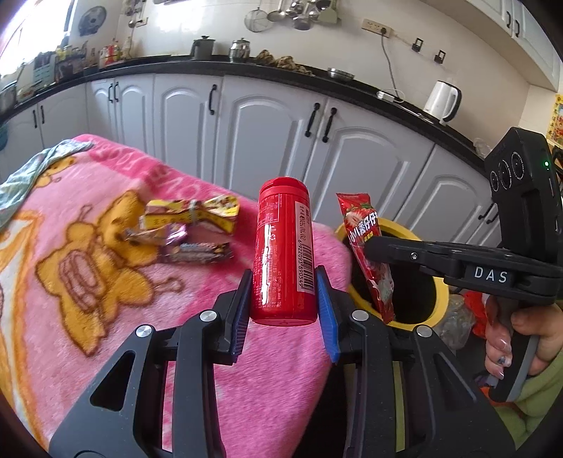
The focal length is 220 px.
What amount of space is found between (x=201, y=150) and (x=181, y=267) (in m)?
0.804

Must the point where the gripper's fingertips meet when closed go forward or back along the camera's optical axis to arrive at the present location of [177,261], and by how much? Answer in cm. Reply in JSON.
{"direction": "forward", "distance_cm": 8.3}

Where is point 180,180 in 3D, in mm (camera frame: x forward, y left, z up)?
(326, 166, 72)

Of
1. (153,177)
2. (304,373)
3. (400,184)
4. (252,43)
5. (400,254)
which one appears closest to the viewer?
(400,254)

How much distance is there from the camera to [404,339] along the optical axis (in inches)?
2.60

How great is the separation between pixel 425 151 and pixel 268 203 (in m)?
0.711

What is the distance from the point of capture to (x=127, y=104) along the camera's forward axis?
2.722 feet

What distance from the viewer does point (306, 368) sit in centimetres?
16.2

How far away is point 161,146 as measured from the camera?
3.077ft

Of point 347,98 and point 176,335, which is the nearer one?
point 176,335

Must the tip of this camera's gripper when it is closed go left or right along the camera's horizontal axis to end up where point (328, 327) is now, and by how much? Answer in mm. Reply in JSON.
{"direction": "right", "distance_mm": 19}

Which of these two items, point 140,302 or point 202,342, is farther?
point 140,302

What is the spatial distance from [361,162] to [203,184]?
56.9 cm

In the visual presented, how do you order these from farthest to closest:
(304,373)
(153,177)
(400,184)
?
(400,184) > (153,177) > (304,373)

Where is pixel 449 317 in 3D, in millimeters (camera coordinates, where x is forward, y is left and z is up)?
(720, -792, -438)

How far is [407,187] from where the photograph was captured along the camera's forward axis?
27.07 inches

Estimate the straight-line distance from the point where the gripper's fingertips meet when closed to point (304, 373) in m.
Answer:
0.103

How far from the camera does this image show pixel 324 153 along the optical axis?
72.6cm

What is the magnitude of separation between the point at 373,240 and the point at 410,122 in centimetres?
61.3

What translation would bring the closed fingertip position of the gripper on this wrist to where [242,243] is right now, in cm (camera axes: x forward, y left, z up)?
(12.6, 4.7, 1.2)

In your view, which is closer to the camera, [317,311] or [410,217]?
[317,311]

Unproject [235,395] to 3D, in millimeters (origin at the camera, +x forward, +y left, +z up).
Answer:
(133, 37, -139)

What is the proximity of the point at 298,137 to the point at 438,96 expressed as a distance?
769 mm

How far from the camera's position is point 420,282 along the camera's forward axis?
0.398 metres

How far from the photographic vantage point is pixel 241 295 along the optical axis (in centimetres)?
9.4

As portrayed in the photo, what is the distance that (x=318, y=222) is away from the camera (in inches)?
35.95

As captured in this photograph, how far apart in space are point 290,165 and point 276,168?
0.201 ft
